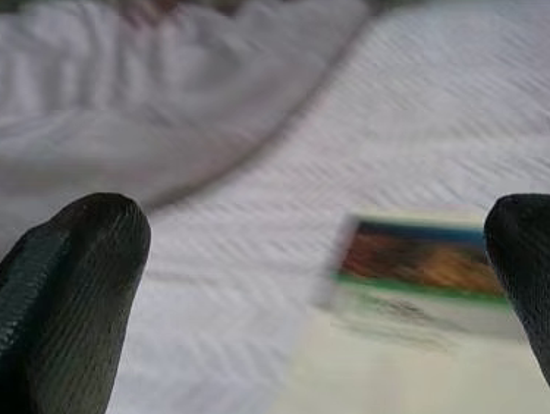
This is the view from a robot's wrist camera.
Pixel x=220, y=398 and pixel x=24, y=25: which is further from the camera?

pixel x=24, y=25

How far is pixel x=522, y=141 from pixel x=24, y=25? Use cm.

95.8 centimeters

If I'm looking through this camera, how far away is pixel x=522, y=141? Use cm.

60.7 centimeters

